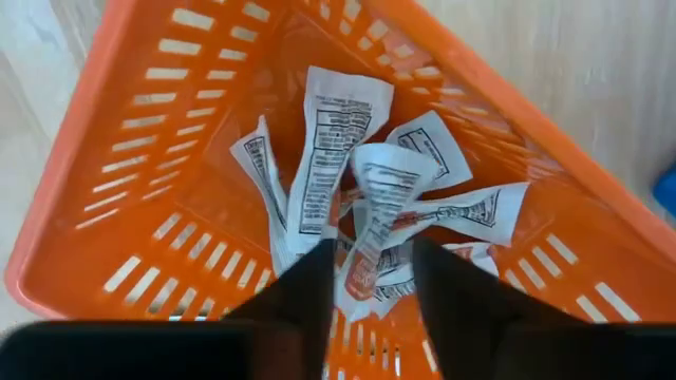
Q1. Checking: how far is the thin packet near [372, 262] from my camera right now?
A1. 11.7 centimeters.

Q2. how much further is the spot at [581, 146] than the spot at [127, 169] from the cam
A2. 3.0 centimeters.

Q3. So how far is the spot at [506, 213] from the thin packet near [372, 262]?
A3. 5.3 centimeters.

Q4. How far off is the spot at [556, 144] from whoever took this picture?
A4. 6.5 centimeters.

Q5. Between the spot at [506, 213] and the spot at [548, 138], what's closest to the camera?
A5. The spot at [548, 138].

